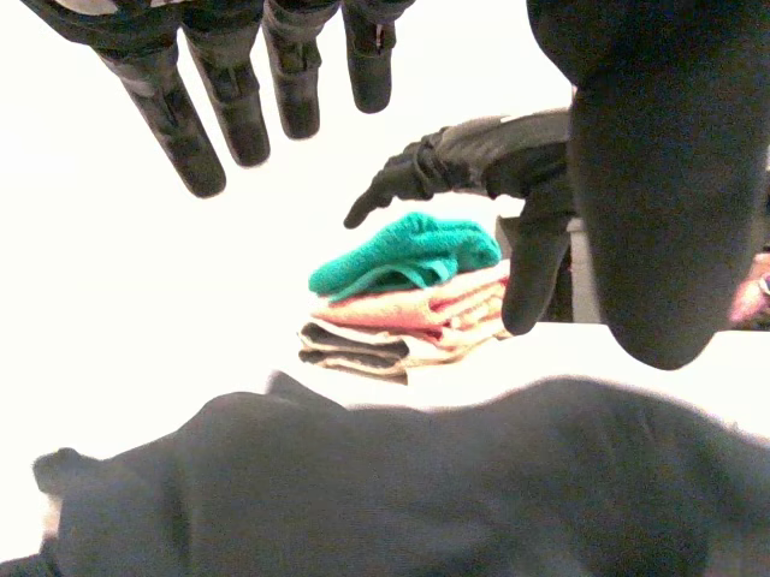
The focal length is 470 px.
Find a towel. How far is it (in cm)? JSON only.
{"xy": [418, 251], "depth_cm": 48.8}
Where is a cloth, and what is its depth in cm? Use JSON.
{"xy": [455, 303], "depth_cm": 50.5}
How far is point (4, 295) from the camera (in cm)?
54.7
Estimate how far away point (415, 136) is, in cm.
126.6
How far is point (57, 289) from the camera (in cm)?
59.0
